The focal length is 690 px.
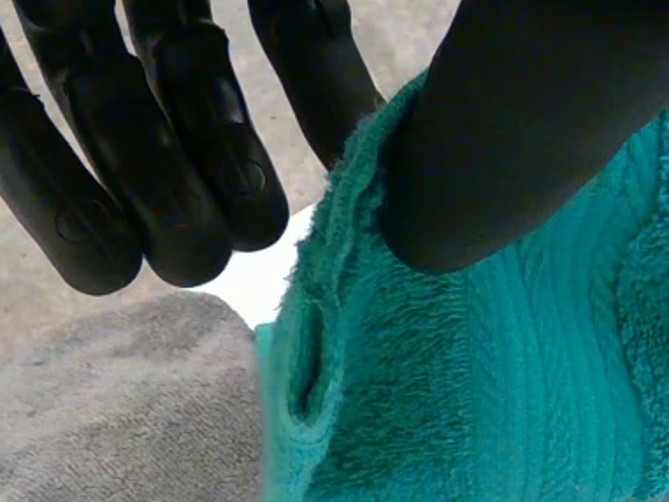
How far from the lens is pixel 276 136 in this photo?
62.8 cm

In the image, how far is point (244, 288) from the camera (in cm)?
54.3

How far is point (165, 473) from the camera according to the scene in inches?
10.73

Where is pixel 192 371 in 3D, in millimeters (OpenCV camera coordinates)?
(-65, 55, 309)

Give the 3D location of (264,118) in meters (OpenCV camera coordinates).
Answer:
(-0.064, -0.118, 0.620)

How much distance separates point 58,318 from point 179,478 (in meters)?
0.351

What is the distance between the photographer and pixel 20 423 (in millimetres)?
296

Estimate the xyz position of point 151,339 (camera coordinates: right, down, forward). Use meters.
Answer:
(-0.096, 0.047, 0.354)

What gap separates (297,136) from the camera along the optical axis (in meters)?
0.636

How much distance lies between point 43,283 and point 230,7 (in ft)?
0.928

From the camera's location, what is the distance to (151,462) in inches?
10.80

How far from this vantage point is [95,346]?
0.348m

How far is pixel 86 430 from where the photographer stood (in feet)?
0.924

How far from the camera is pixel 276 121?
0.625 metres
